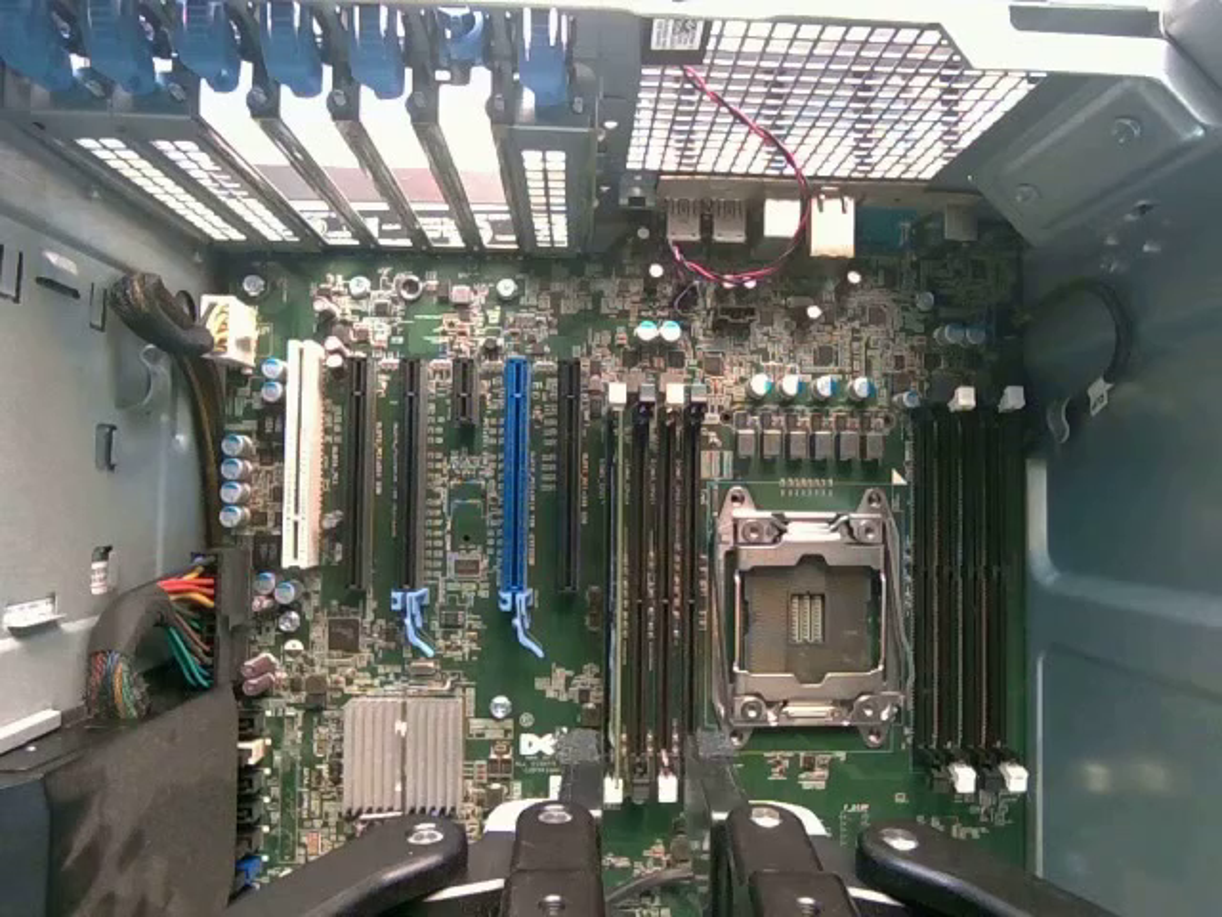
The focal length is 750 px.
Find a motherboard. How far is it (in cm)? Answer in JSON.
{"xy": [625, 501], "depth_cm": 30.1}
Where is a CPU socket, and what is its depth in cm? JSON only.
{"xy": [808, 644], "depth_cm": 30.1}
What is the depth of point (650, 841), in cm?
29.8
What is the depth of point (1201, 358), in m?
0.226
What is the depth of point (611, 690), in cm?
28.0
